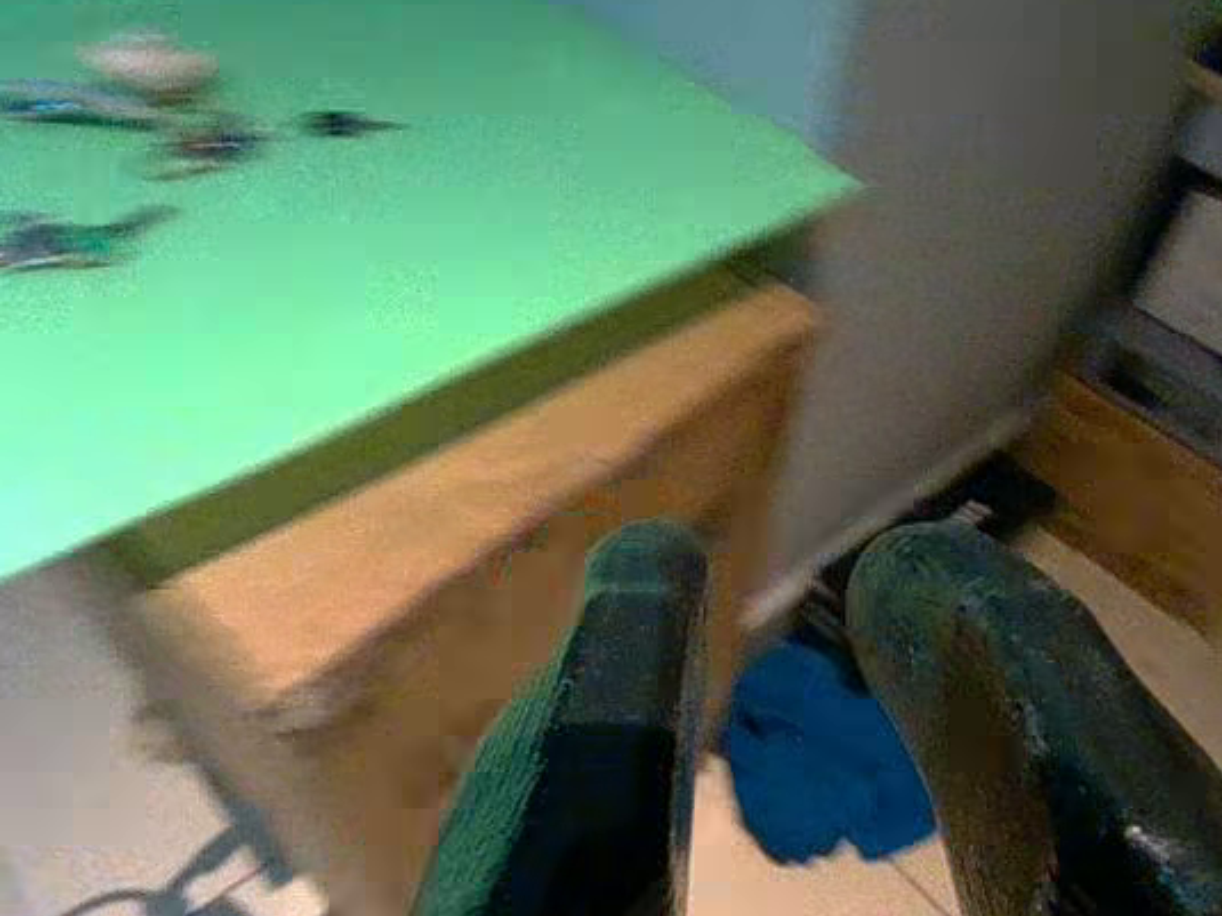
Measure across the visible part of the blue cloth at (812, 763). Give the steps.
Real size ~ 19.4 cm
Opposite edges: (760, 658), (859, 856)
Size in pixels = sqrt((859 - 760)**2 + (856 - 658)**2) = 221 px
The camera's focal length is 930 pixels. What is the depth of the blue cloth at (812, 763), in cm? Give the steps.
Depth = focal length * real size / size in pixels = 930 * 19.4 / 221 = 81.6 cm
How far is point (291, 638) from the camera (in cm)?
30.1
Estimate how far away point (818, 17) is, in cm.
45.1
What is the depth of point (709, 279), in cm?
45.8
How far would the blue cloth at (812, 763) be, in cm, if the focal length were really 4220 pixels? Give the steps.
Depth = focal length * real size / size in pixels = 4220 * 19.4 / 221 = 370.4 cm
